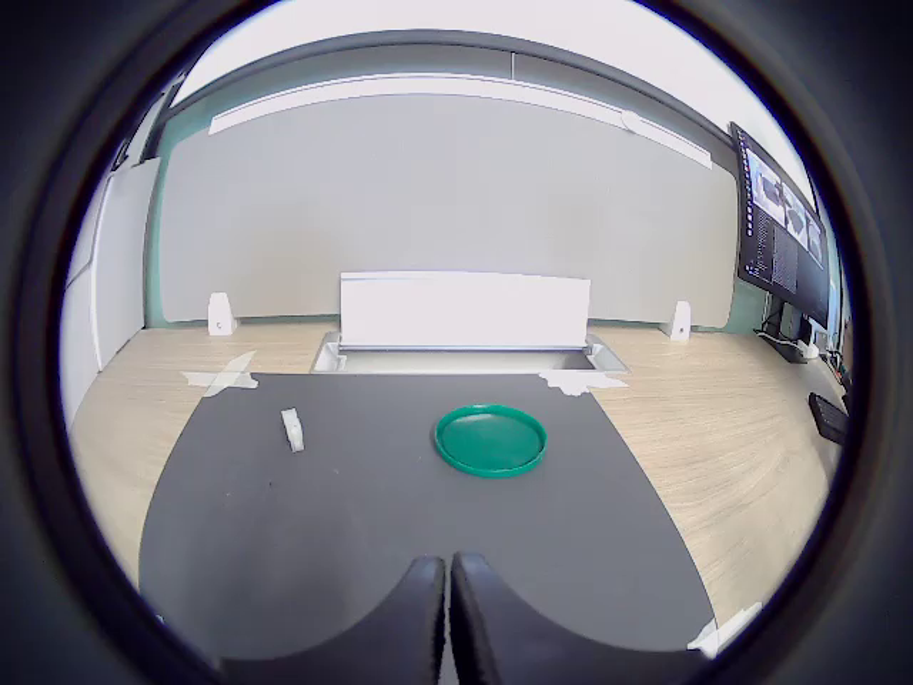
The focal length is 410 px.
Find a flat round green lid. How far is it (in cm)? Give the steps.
Pixel: (491, 440)
Edges: (434, 441), (547, 441)
Span in the image = 547 − 434 = 113 px
Physical span ≈ 8.6 cm
Distance = focal length × physical span / span in the image = 410 × 8.6 / 113 = 31.2 cm
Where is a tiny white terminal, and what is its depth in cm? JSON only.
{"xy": [293, 428], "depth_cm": 26.9}
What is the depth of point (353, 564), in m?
0.188
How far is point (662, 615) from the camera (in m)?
0.137
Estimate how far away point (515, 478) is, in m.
0.269
